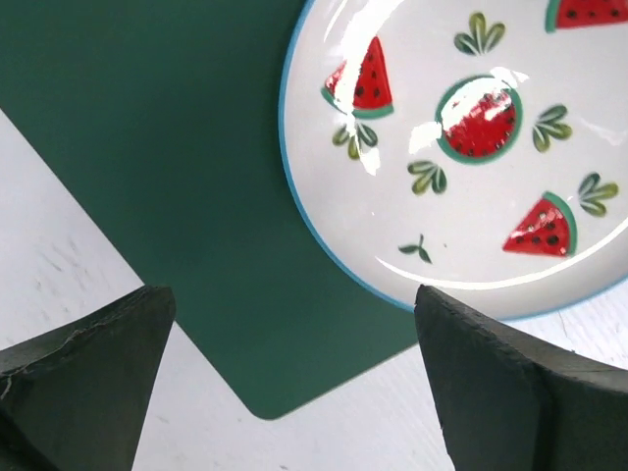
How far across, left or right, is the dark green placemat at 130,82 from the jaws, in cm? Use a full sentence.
Laterally, the dark green placemat at 130,82 lies away from the gripper tips by 8.6 cm to the left.
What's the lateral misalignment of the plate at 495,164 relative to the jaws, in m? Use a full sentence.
Centering the tool tip on the plate at 495,164 calls for a sideways translation of 0.102 m to the right.
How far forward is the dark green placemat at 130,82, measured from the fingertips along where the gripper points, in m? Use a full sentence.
The approach depth from the fingertips to the dark green placemat at 130,82 is about 0.127 m.
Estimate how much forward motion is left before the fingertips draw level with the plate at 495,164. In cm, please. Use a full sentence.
The approach-axis offset between the TCP and the plate at 495,164 is 8.4 cm.
